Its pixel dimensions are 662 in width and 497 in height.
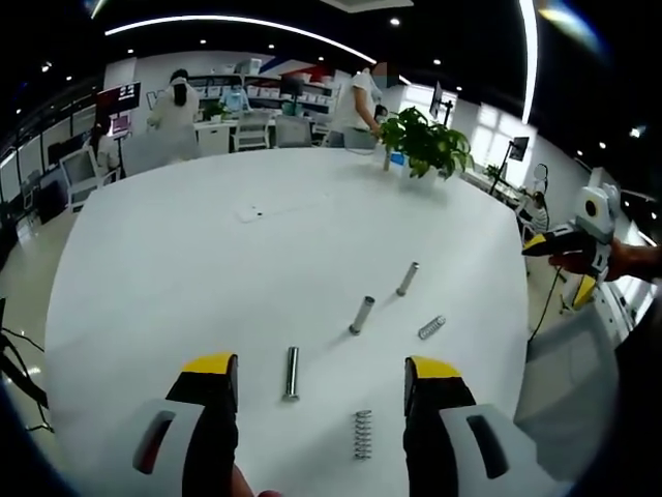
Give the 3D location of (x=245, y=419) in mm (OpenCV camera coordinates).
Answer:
(-73, 147, 150)

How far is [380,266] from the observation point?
1.199ft

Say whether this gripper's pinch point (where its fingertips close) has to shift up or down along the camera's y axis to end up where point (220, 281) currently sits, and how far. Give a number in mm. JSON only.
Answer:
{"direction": "up", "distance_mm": 27}

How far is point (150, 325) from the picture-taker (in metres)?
0.19

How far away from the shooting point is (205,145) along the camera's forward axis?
2126 millimetres

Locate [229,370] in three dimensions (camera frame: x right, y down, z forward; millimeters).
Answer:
(-43, 50, 81)

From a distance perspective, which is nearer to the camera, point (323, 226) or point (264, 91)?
point (323, 226)

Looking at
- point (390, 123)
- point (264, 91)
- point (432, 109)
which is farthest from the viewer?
point (264, 91)

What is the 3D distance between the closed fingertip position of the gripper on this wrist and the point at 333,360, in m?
0.12

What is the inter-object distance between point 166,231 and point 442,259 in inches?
22.32

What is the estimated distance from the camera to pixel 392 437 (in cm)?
15.3

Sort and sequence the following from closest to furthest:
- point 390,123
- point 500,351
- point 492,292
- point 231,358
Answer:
point 231,358 < point 500,351 < point 492,292 < point 390,123

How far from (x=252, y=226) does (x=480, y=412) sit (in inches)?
16.39

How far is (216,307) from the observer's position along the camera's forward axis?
0.24 meters

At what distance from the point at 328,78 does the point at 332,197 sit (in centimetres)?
637.9

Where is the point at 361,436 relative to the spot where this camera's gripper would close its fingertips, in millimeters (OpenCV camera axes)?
(30, 108, 38)

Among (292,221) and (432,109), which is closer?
(292,221)

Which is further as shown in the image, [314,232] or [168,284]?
[314,232]

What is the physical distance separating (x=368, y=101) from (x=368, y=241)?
56.33 inches

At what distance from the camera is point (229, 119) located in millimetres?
2673

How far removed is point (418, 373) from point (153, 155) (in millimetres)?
1202

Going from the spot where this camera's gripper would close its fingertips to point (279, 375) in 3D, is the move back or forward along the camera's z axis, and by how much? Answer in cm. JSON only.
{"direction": "forward", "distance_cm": 7.9}

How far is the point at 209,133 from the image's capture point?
2.07 metres

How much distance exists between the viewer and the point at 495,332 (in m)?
0.28

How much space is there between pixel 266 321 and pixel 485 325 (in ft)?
1.14

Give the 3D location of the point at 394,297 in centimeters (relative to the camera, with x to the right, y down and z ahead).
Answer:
(10.2, 5.8, 31.0)

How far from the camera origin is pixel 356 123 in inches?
53.72
